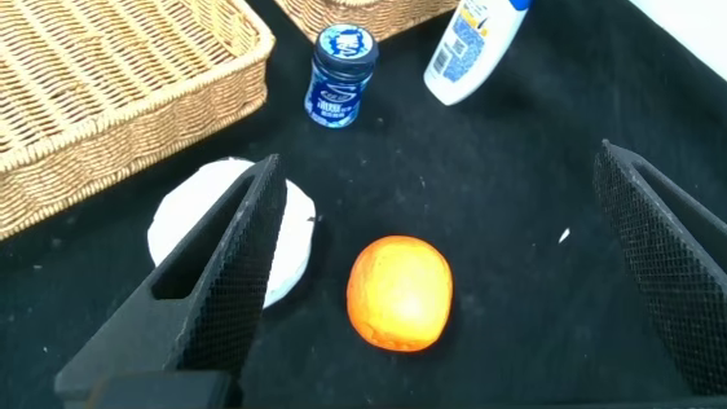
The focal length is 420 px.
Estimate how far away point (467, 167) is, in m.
0.408
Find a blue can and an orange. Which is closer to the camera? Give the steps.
Blue can: at (346, 53), depth ≈ 31.9 cm
Orange: at (401, 284), depth ≈ 25.9 cm
Comparison: 25.9 < 31.9
Closer: orange
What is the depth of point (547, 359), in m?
0.333
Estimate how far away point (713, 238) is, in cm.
8.7
